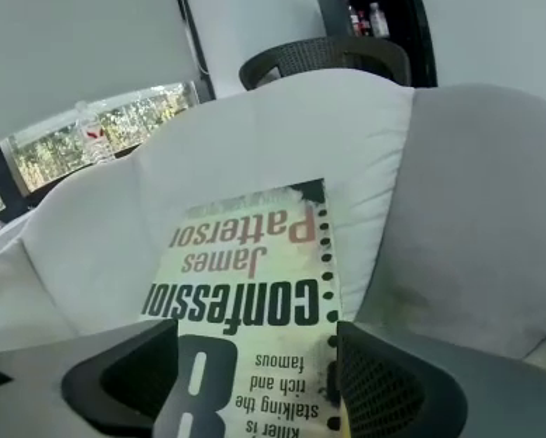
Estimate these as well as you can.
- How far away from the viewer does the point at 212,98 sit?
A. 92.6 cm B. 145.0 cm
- A.
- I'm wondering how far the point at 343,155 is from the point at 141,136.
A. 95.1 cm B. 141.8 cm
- A.
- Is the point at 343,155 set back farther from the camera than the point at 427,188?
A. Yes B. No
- A.
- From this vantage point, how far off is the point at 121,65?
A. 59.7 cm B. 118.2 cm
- A.
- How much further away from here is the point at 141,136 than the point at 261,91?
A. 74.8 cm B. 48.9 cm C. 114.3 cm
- B.
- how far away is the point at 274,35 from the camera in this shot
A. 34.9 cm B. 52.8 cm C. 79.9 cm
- C.
